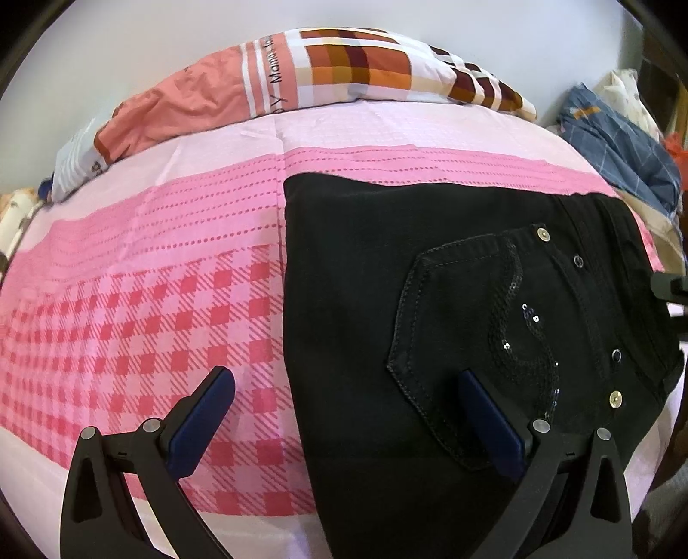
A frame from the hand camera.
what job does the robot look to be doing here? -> It looks like it's folding or handling a garment on a bed.
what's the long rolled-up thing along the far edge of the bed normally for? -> probably covering a bed or pillow
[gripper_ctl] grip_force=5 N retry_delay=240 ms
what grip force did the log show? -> The log showed a grip force of 5 N.
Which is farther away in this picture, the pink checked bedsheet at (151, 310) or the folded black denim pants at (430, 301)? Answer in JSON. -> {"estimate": "pink checked bedsheet"}
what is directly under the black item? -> a pink checked sheet
